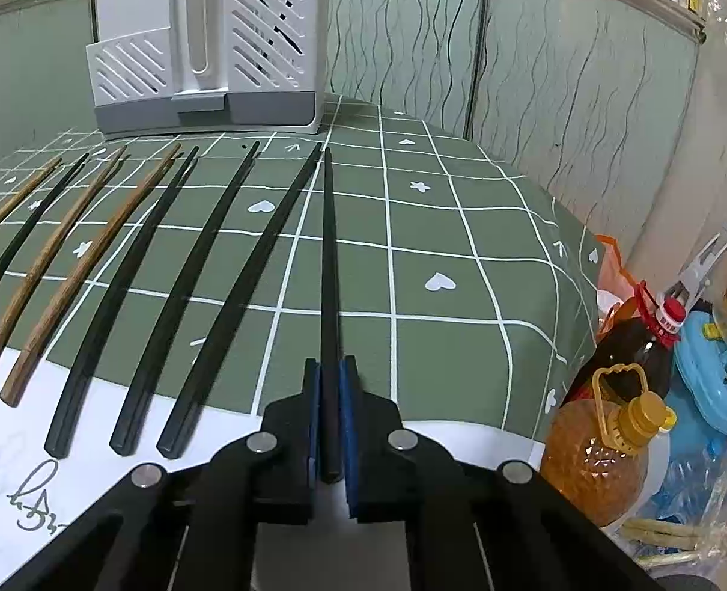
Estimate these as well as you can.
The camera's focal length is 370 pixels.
Input: Which is nearer in depth, the black chopstick seen at (330, 260) or the spot at (72, 438)?
Output: Looks like the spot at (72, 438).
Input: Ranking the spot at (476, 422) and the spot at (270, 196) by distance from the camera, which comes out farther?
Output: The spot at (270, 196) is the farther one.
Input: Estimate how far from the lens the spot at (116, 29) is.
Output: Roughly 23.1 cm from the viewpoint.
Input: From the camera's viewpoint, is the spot at (347, 577) closer in than the spot at (136, 176)?
Output: Yep
Input: Please give distance of the black chopstick seen at (330, 260) from the spot at (476, 422).
Output: roughly 10.1 cm
Input: From the camera's point of view, is the spot at (477, 201) more than 20 cm away?
Output: Yep
